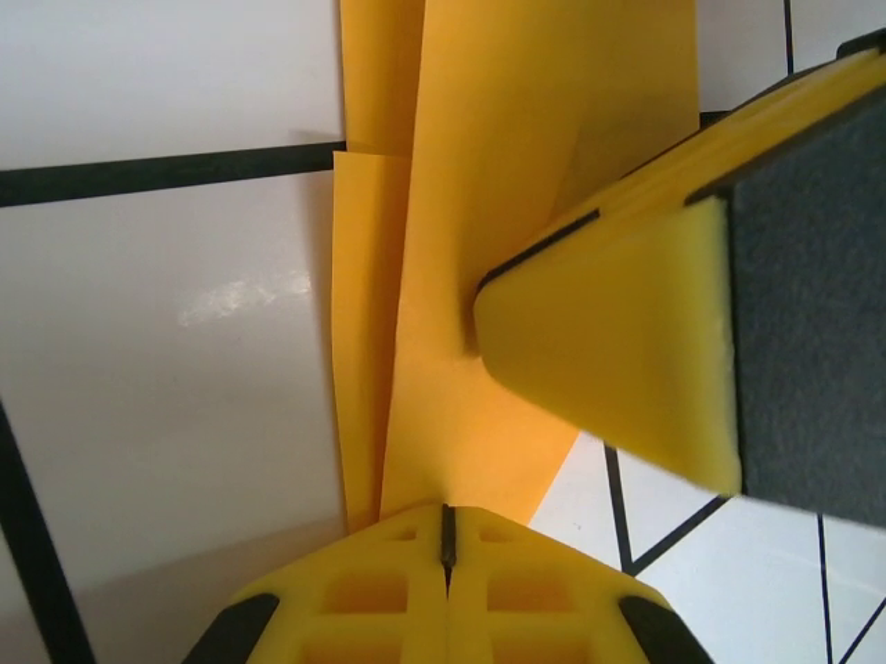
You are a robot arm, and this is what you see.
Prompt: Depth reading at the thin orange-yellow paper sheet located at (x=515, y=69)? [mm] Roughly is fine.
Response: 93

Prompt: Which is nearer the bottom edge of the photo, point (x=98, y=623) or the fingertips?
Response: point (x=98, y=623)

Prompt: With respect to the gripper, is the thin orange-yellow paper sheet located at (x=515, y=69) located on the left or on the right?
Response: right

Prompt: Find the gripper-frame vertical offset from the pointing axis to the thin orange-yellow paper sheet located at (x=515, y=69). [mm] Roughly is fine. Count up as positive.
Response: 72

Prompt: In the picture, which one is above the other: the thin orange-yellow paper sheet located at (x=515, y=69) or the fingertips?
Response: the thin orange-yellow paper sheet located at (x=515, y=69)

